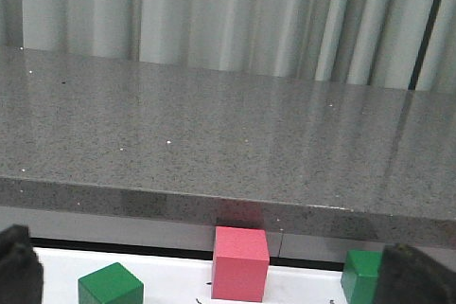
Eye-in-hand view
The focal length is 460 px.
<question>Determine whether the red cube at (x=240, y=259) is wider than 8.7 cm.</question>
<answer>nope</answer>
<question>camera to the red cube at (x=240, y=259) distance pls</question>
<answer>50.7 cm</answer>
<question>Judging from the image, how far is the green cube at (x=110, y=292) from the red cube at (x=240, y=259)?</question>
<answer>14.1 cm</answer>
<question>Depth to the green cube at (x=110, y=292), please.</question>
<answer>45.7 cm</answer>
